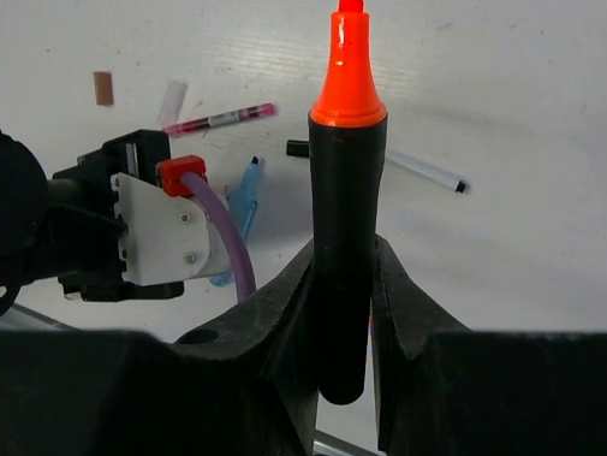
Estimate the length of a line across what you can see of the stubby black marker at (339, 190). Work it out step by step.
Real size ≈ 1.5 cm
Edges: (311, 190), (379, 190)
Apparent size = 379 − 311 = 68 px
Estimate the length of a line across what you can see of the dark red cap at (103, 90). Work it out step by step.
Real size ≈ 3.3 cm
Edges: (102, 71), (105, 105)
Apparent size = √((105 − 102)² + (105 − 71)²) = 34 px
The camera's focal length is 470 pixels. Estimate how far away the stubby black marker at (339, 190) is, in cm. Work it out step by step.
Depth = focal length × real size / apparent size = 470 × 1.5 / 68 = 10.4 cm
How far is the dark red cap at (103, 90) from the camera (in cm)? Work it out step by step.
Depth = focal length × real size / apparent size = 470 × 3.3 / 34 = 45.6 cm
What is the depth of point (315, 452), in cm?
38.8
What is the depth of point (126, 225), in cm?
26.0
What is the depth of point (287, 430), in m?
0.076
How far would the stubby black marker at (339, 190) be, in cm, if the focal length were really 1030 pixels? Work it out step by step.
Depth = focal length × real size / apparent size = 1030 × 1.5 / 68 = 22.7 cm
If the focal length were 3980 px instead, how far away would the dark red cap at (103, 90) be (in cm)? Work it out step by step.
Depth = focal length × real size / apparent size = 3980 × 3.3 / 34 = 386.3 cm
